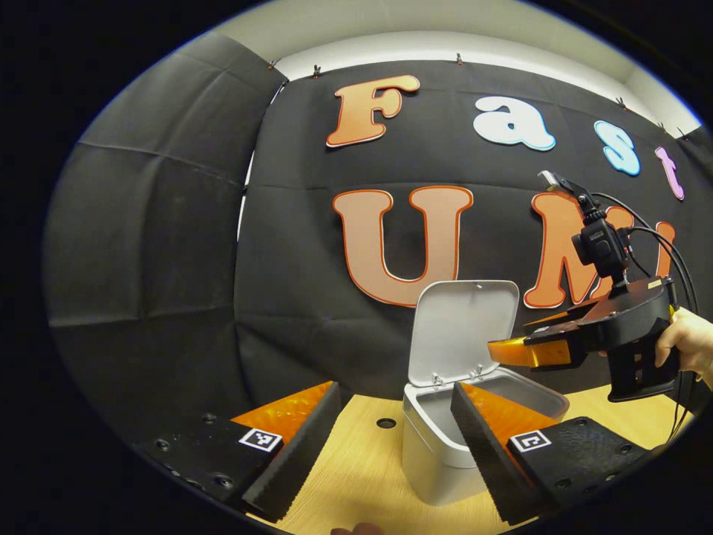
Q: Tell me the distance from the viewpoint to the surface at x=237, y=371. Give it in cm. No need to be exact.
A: 63 centimetres.
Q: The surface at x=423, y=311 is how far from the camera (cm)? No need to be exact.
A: 33 centimetres.
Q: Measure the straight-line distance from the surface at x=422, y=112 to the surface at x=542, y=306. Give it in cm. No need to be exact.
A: 70 centimetres.
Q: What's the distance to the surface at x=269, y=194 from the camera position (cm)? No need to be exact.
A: 66 centimetres.
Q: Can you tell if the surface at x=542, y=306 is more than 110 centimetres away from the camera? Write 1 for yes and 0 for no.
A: 0
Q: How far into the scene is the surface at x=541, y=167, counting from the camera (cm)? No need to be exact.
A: 43 centimetres.
